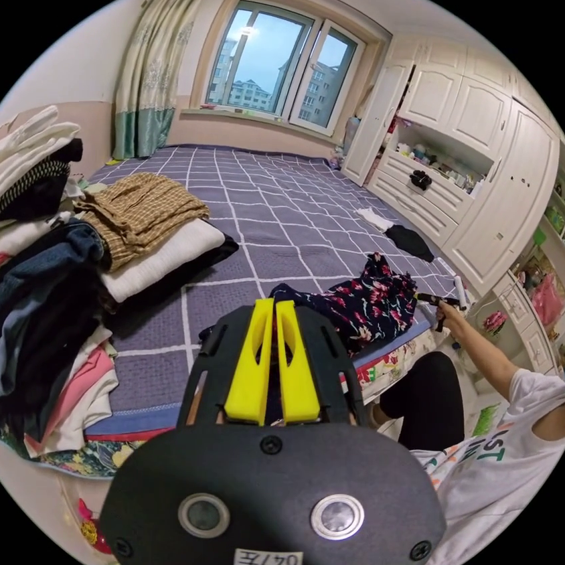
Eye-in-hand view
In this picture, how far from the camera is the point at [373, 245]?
roughly 87.6 centimeters
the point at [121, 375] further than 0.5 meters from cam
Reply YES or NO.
NO
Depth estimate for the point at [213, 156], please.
roughly 125.2 centimeters
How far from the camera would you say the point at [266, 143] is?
roughly 156.0 centimeters
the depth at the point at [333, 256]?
roughly 67.2 centimeters
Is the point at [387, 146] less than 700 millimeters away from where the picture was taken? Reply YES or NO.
NO
